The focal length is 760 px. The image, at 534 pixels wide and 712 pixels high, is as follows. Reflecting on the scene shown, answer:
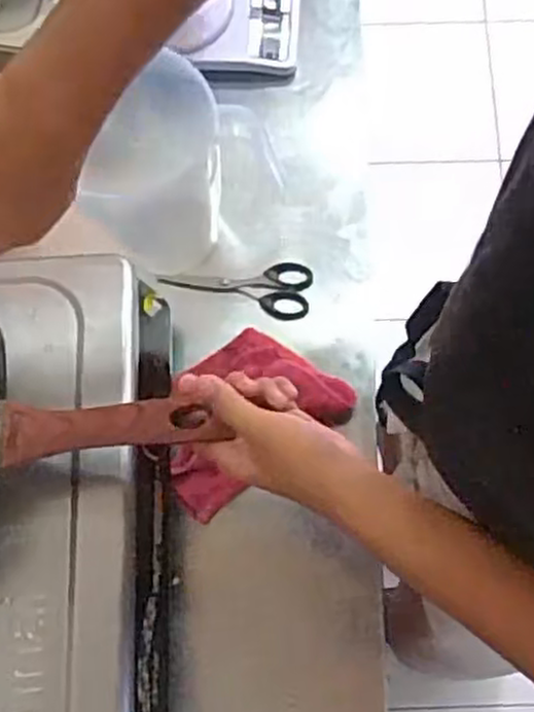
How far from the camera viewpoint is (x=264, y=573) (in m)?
0.66

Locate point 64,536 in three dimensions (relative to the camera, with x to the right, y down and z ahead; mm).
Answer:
(-157, 142, 599)

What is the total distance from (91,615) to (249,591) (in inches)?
5.53

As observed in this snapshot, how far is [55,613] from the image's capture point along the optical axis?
0.58 m

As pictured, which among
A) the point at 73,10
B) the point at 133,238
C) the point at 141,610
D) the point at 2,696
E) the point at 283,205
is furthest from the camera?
the point at 283,205

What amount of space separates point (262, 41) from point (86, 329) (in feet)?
1.28

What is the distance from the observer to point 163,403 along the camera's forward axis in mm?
527

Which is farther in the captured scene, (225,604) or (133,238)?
(133,238)

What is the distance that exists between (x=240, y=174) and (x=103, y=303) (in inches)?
9.50

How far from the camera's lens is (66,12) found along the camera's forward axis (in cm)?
40.8

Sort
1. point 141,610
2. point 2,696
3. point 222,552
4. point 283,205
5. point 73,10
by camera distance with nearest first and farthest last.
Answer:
1. point 73,10
2. point 2,696
3. point 141,610
4. point 222,552
5. point 283,205

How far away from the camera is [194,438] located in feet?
1.72

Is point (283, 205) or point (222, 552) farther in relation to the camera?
point (283, 205)

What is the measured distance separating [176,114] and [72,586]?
499 millimetres

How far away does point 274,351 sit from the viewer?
28.72 inches

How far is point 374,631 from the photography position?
640 mm

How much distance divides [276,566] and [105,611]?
6.02 inches

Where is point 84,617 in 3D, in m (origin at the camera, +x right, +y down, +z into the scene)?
(-0.139, 0.202, 0.582)

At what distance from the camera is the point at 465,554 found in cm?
45.6

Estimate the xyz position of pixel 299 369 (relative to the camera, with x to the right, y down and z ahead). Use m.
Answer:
(0.032, 0.014, 0.713)

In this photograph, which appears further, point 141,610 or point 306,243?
point 306,243

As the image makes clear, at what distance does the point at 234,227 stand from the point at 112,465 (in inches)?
11.78

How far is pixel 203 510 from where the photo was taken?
68.3 centimetres
